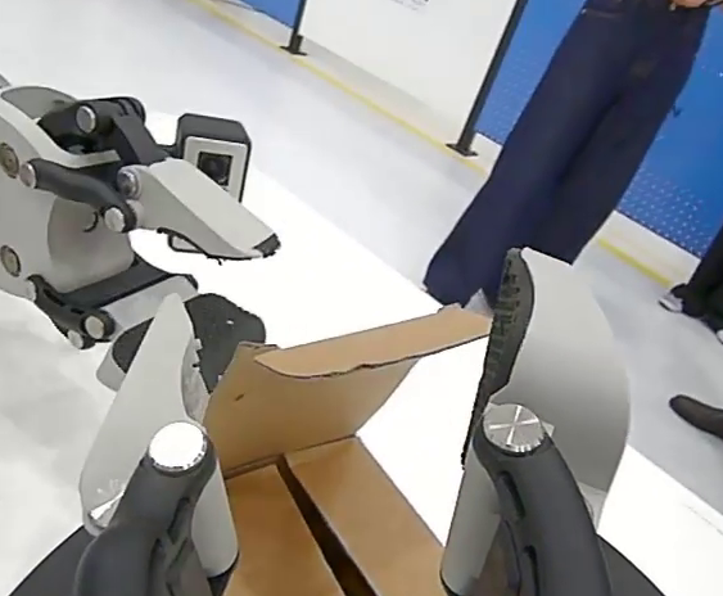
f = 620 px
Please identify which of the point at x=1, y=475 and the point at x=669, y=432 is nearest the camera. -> the point at x=1, y=475
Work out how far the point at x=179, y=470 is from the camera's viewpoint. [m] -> 0.09 metres
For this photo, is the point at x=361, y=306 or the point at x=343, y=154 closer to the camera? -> the point at x=361, y=306
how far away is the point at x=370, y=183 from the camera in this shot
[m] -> 2.42 metres
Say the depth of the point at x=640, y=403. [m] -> 1.77 metres
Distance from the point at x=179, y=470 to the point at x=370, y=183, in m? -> 2.38 metres
